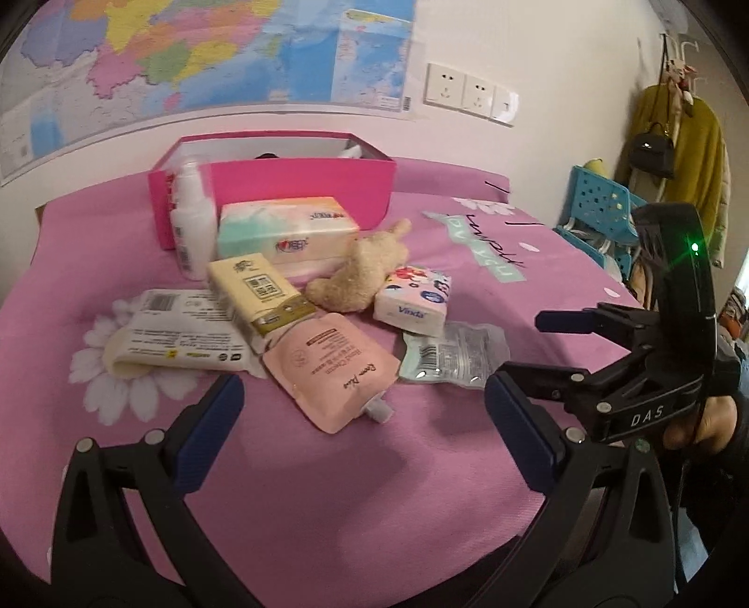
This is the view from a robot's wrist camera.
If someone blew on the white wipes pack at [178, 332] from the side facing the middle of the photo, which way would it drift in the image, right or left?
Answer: Left
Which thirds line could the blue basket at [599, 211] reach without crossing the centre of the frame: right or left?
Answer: Right
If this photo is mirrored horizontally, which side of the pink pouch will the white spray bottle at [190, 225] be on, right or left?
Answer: Right
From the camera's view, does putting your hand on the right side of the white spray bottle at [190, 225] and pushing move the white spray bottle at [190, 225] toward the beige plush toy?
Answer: No
